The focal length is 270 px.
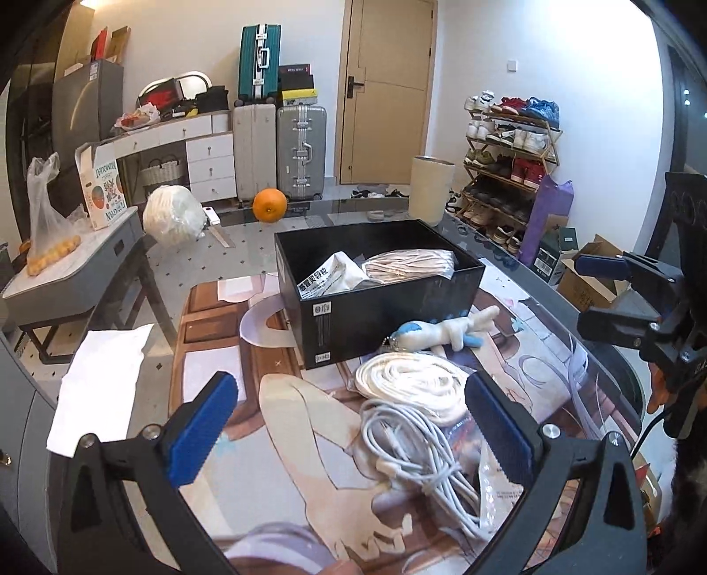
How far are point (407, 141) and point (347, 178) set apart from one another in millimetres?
723

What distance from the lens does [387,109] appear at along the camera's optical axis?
2093 millimetres

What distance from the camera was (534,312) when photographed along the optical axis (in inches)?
12.00

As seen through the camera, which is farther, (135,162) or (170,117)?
(135,162)

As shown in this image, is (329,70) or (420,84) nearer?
(329,70)

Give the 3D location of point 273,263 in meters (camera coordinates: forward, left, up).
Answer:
(0.361, 0.109, 0.042)

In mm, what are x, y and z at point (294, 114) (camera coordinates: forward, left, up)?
(1508, 386, 1207)

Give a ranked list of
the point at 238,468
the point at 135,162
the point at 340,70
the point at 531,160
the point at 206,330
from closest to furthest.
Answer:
the point at 238,468, the point at 206,330, the point at 531,160, the point at 135,162, the point at 340,70

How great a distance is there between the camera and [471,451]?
0.534ft

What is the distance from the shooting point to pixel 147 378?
0.618ft

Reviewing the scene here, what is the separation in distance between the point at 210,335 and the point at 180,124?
1861mm

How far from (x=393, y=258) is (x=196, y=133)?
1.868 metres

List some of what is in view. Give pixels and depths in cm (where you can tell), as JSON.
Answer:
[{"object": "orange", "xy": [270, 205], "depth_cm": 43.9}, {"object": "desk", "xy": [570, 354], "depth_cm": 24.1}, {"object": "black box", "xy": [389, 310], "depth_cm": 21.6}, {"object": "coiled white rope", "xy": [409, 383]}]

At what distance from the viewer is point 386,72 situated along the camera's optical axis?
184.5cm

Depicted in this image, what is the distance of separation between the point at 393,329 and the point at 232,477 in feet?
0.576

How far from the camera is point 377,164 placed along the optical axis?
2.428m

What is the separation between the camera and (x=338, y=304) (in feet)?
0.624

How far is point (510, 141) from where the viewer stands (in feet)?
4.061
